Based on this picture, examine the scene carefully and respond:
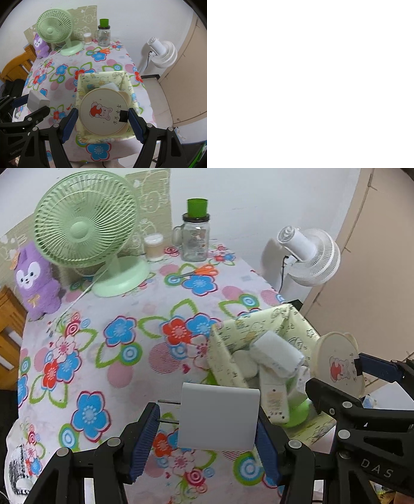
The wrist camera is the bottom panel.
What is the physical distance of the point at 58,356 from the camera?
12.18 inches

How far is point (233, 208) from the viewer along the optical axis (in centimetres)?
54.8

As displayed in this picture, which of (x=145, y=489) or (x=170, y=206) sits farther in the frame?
(x=170, y=206)

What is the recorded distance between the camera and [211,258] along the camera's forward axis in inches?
20.61

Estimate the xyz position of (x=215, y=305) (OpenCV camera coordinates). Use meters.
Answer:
(0.019, -0.066, 0.403)

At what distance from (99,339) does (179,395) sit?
8.30 inches

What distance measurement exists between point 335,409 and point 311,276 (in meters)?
0.706

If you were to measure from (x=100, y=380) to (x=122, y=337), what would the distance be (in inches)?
3.88

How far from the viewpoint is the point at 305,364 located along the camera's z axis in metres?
0.277

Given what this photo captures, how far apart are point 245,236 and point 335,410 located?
29.80 inches

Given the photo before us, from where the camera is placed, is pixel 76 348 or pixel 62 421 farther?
pixel 76 348

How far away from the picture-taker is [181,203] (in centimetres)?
46.3

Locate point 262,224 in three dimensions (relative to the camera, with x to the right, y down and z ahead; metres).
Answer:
(0.233, -0.483, 0.659)

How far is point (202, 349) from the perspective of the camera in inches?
13.30

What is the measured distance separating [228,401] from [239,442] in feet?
0.081

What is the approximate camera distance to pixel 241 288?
44.5 cm

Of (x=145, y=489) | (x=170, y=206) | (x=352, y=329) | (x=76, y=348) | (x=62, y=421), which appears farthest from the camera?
(x=352, y=329)

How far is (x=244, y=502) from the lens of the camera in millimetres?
186

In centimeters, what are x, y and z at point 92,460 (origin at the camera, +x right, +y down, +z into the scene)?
(-5.0, 5.2, 5.4)

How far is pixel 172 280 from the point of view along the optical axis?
1.483 feet

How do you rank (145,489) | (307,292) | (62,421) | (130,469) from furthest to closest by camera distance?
(307,292) → (62,421) → (145,489) → (130,469)

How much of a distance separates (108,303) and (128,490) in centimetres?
39.9

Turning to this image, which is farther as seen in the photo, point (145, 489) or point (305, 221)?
point (305, 221)
